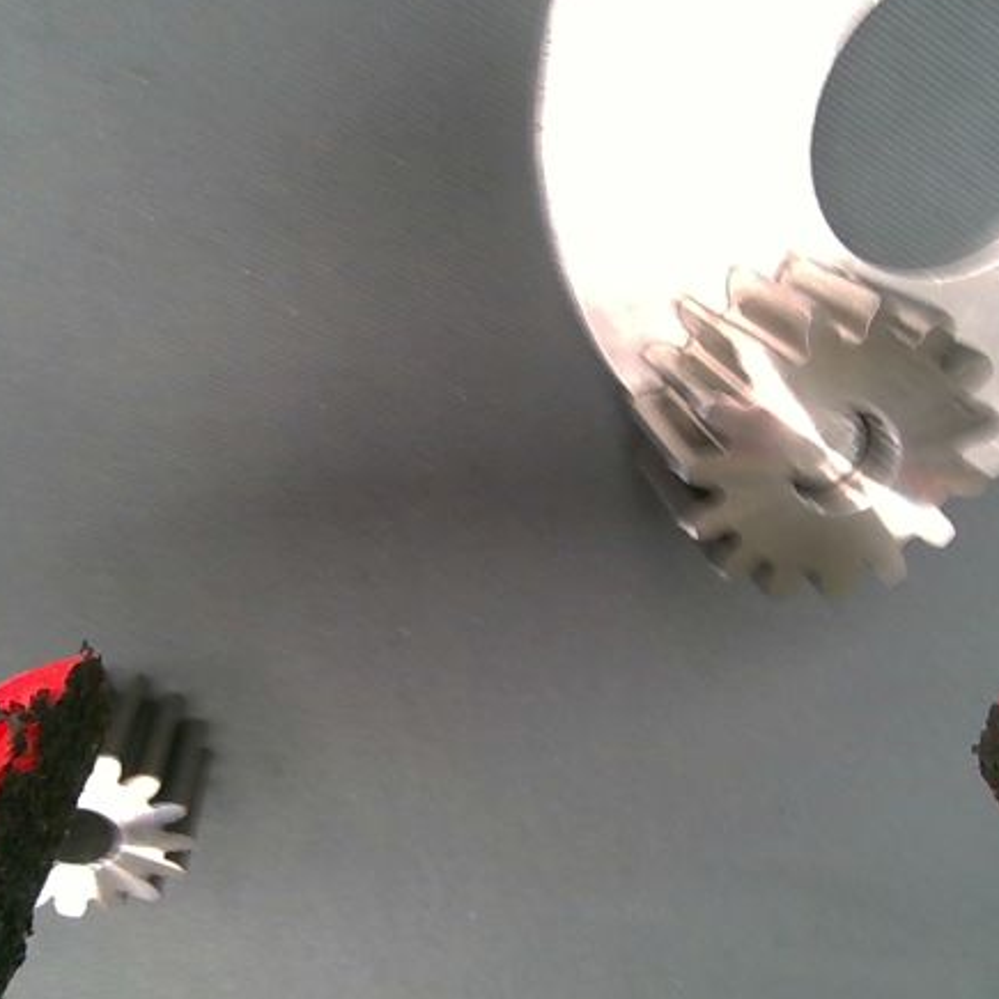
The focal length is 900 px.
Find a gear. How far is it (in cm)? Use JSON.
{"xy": [811, 416], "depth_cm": 13.4}
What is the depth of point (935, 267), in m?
0.164
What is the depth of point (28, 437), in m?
0.164
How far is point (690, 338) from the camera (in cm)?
15.9
